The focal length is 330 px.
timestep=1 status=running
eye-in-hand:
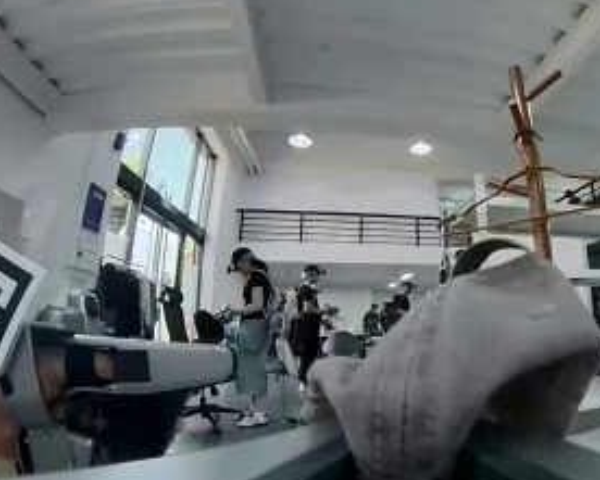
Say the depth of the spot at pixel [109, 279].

3.54 metres

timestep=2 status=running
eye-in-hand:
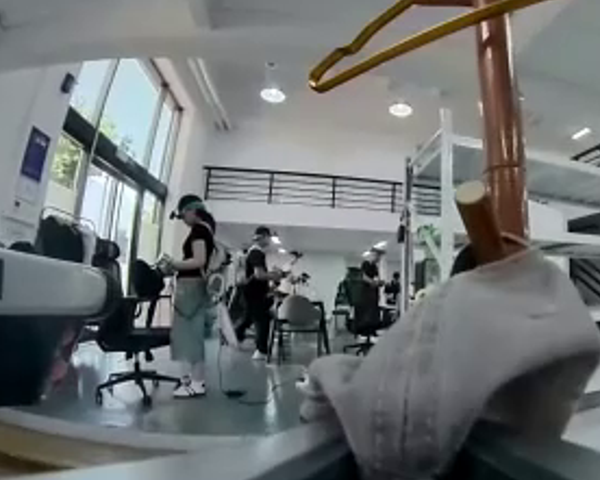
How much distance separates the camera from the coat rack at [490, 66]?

0.22 metres

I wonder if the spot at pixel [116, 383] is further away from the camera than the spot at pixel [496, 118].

Yep

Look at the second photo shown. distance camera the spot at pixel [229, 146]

6.92 metres

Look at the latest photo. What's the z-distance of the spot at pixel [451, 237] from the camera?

1.27 metres

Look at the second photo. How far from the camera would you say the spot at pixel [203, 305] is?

2.66 metres

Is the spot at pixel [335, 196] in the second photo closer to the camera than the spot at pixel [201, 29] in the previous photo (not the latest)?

Nope

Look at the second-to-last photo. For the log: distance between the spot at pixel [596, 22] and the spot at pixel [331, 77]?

1.77 metres

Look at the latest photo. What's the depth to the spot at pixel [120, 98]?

4.59 metres

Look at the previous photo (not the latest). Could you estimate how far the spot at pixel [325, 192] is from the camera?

6.80 metres

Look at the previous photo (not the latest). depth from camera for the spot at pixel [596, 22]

1.12 metres

